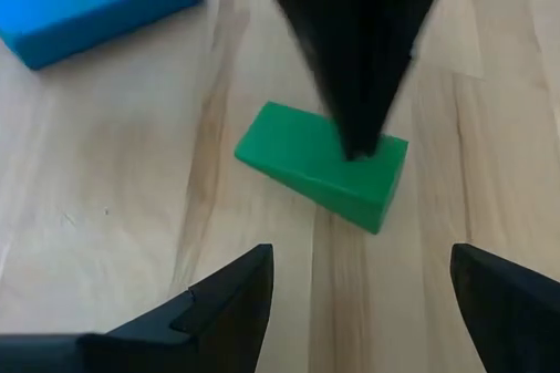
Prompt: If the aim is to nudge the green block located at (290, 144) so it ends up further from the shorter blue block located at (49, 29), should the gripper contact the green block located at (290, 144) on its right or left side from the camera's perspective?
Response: left

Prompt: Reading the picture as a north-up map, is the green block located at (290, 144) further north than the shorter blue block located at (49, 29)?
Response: no

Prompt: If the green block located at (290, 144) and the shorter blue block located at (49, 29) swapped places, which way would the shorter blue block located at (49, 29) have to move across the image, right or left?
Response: right

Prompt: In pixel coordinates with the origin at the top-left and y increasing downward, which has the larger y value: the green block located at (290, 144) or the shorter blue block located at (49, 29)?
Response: the green block

